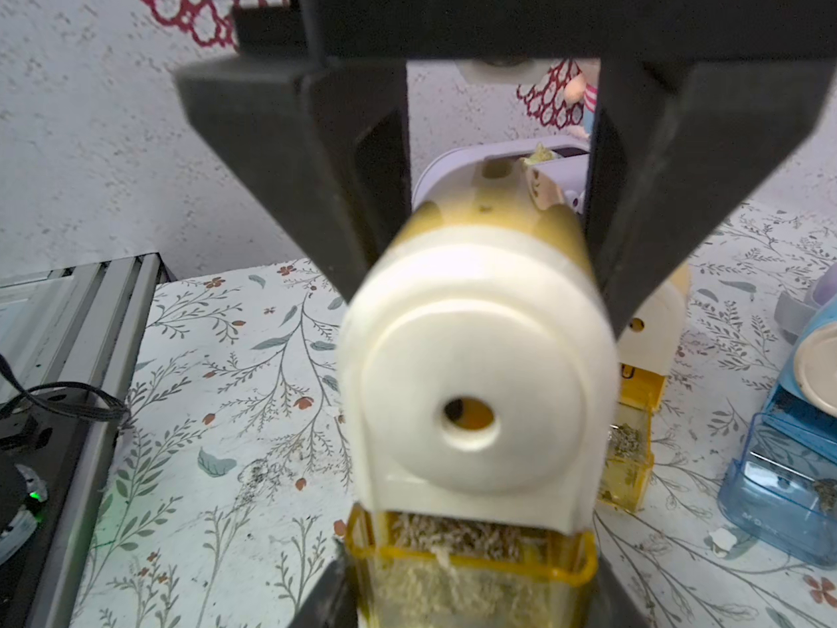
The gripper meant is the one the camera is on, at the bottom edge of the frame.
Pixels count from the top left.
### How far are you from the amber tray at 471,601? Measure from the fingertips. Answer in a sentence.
Distance from the claw tips to the amber tray at 471,601 is estimated at 5 mm.

